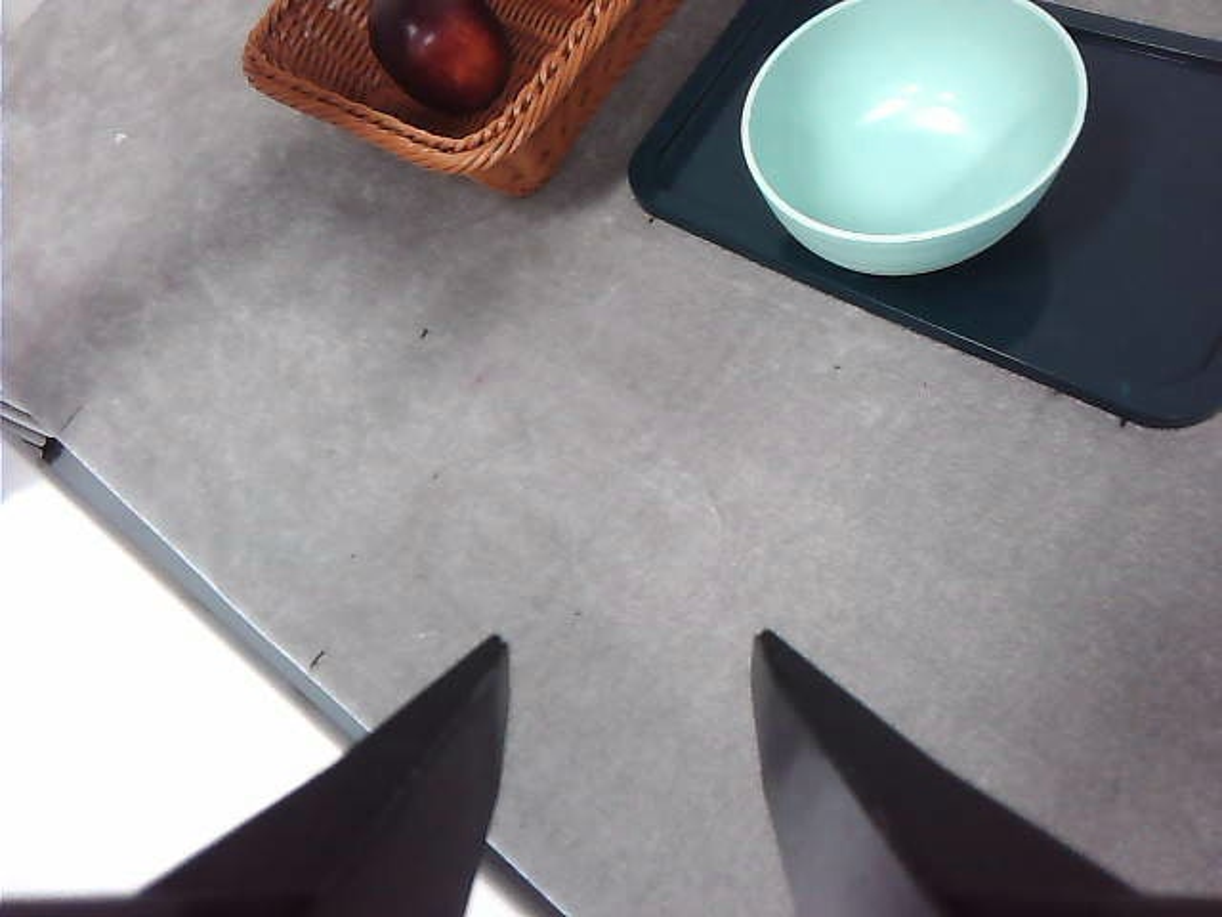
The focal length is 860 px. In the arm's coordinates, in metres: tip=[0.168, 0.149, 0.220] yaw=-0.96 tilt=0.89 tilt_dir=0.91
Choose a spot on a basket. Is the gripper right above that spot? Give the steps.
Basket: pixel (537, 115)
Going straight down, the gripper lands at: (821, 795)
Gap right in the picture ≈ -0.084 m
Gap up in the picture ≈ 0.265 m
Picture right, in the arm's axes = (cos(yaw), sin(yaw)) = (cos(-0.96), sin(-0.96)) = (0.574, -0.819)
Picture up, in the arm's axes = (-sin(yaw), cos(yaw)) = (0.819, 0.574)
Move = gap right × picture right + gap up × picture up = -0.084 × (0.574, -0.819) + 0.265 × (0.819, 0.574) = (0.169, 0.221) m
New position = tip + move = (0.168, 0.149) + (0.169, 0.221) = (0.337, 0.370) m
Length of the move = √(0.169² + 0.221²) = 0.278 m
Lined up (within 0.02 m)? 0.278 ≥ 0.02, so no
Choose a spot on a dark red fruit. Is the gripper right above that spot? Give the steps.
Dark red fruit: pixel (443, 46)
Going straight down, the gripper lands at: (821, 795)
Gap right in the picture ≈ -0.137 m
Gap up in the picture ≈ 0.330 m
Picture right, in the arm's axes = (cos(yaw), sin(yaw)) = (cos(-0.96), sin(-0.96)) = (0.574, -0.819)
Picture up, in the arm's axes = (-sin(yaw), cos(yaw)) = (0.819, 0.574)
Move = gap right × picture right + gap up × picture up = -0.137 × (0.574, -0.819) + 0.330 × (0.819, 0.574) = (0.192, 0.302) m
New position = tip + move = (0.168, 0.149) + (0.192, 0.302) = (0.360, 0.451) m
Length of the move = √(0.192² + 0.302²) = 0.358 m
Lined up (within 0.02 m)? 0.358 ≥ 0.02, so no
